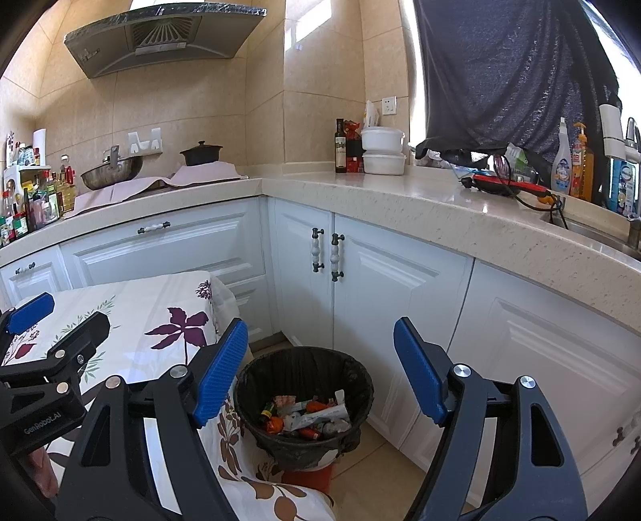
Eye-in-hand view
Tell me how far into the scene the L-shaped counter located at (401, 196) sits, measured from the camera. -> around 0.36 meters
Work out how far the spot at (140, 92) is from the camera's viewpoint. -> around 0.79 meters
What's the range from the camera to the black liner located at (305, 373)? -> around 0.55 meters
